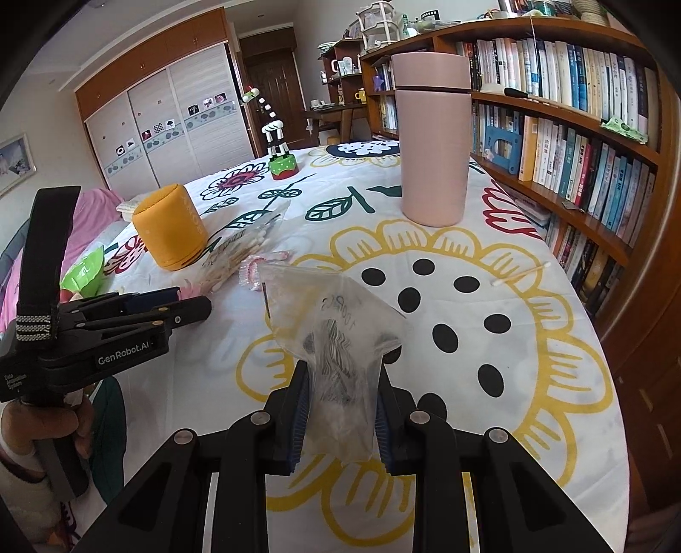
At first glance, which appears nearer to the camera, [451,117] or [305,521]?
[305,521]

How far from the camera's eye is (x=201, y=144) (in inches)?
104.42

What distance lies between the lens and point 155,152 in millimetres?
2462

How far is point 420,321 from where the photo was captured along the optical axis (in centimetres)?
15.9

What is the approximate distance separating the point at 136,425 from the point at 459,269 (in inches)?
10.68

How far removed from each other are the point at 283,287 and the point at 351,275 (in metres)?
0.083

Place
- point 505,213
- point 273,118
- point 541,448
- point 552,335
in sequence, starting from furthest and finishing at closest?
point 273,118 > point 505,213 > point 552,335 > point 541,448

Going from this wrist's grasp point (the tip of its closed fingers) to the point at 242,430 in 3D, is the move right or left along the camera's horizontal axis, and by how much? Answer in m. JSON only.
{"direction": "left", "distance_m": 0.031}

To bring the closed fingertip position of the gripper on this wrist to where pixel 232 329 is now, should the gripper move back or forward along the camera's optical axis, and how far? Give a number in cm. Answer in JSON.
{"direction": "forward", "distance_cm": 5.0}

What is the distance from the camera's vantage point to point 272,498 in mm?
100

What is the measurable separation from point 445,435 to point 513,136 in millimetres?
887

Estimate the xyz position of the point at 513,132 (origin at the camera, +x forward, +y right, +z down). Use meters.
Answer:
(0.558, 0.527, -0.515)

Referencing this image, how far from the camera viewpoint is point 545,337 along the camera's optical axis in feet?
0.430

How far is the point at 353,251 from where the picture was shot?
21.7 cm

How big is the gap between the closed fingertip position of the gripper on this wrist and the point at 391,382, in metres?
0.028

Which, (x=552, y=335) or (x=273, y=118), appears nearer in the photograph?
(x=552, y=335)

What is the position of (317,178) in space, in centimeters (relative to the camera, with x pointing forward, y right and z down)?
(35.2, -3.6, -17.6)

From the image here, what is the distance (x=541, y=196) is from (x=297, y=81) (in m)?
5.361

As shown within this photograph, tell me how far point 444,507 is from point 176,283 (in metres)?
0.281

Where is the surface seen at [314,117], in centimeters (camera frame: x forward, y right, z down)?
(159.9, -20.5, -135.0)

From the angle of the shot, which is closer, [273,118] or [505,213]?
[505,213]

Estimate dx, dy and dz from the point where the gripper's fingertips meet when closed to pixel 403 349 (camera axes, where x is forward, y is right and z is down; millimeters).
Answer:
(19, 34, -7)

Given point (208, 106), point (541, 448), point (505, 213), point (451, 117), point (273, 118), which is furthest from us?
point (208, 106)

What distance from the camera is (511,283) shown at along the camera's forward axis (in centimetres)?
16.6

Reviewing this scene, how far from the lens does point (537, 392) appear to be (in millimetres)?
110

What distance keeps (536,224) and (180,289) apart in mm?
908

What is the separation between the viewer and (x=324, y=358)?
112mm
